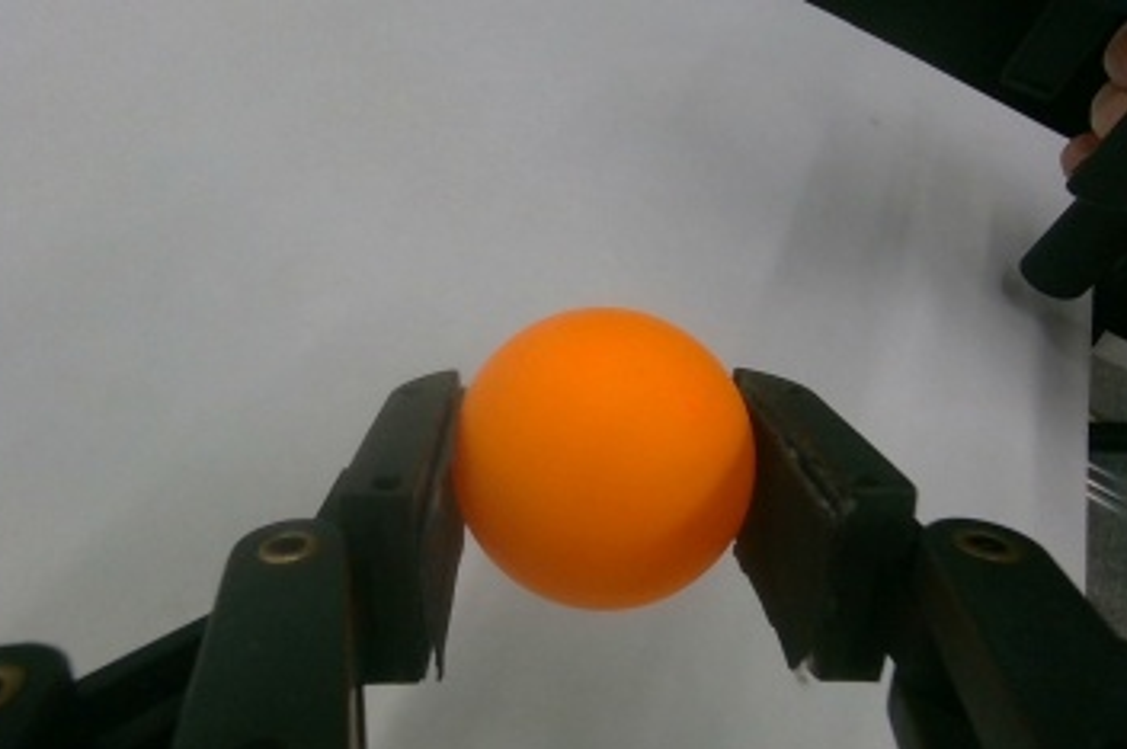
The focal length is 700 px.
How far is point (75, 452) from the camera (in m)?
0.153
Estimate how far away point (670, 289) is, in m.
0.230
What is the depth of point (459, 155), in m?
0.239
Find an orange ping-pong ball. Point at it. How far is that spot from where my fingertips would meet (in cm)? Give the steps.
Where the fingertips would meet: pixel (587, 430), depth: about 11.4 cm
Orange ping-pong ball: pixel (606, 440), depth: about 6.9 cm
Forward = object depth - fingertip depth = 6.9 - 11.4 = -4.5 cm
Right of the fingertips: about -0.2 cm
Down from the fingertips: about -0.2 cm
Total distance = sqrt(forward^2 + right^2 + down^2) = sqrt((-4.5)^2 + (-0.2)^2 + (-0.2)^2) = 4.5 cm
